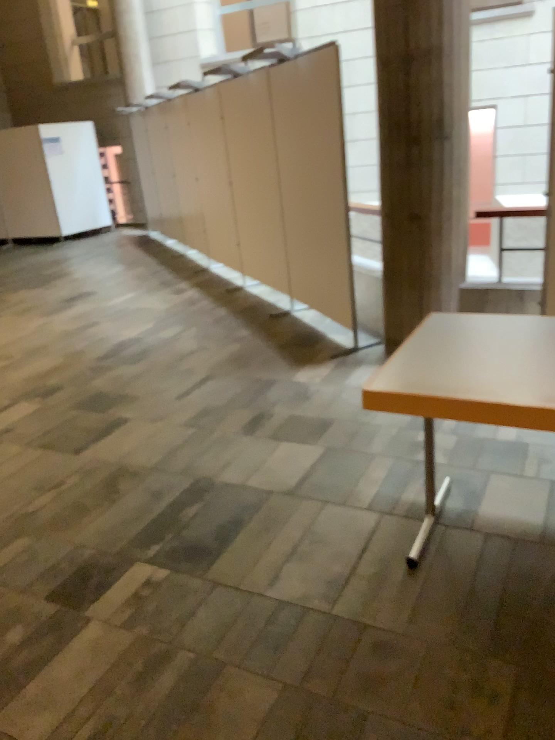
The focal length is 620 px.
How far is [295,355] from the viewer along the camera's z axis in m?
4.43

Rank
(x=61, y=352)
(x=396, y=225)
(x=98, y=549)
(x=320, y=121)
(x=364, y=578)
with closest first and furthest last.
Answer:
(x=364, y=578) → (x=98, y=549) → (x=396, y=225) → (x=320, y=121) → (x=61, y=352)

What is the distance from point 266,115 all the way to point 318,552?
12.3ft

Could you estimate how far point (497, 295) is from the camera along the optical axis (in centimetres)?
396

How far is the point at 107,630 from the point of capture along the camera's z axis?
209 cm

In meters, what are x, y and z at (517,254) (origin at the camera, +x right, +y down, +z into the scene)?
(1.49, -0.71, 3.90)

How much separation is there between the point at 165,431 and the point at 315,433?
86 centimetres

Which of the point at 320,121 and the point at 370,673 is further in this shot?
the point at 320,121

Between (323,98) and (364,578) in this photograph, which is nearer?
(364,578)

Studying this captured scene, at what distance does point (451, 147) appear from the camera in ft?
11.7

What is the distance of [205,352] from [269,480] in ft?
6.35

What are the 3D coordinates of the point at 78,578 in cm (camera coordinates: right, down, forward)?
(-76, 79, 235)

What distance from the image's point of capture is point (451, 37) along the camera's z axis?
11.1 feet

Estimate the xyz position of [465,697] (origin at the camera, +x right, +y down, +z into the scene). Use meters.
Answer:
(0.52, 0.91, 1.72)

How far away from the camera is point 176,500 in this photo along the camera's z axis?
9.20 feet

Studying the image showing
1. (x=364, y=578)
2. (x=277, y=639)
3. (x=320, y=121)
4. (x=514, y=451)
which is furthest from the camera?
(x=320, y=121)

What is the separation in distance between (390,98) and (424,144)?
1.09 ft

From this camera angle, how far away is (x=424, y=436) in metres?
2.44

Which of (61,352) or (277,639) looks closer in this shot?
(277,639)

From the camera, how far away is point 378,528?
2.47 m

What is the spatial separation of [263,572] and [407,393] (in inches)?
35.5

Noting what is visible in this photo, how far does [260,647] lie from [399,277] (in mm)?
2622

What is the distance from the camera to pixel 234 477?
2.95m
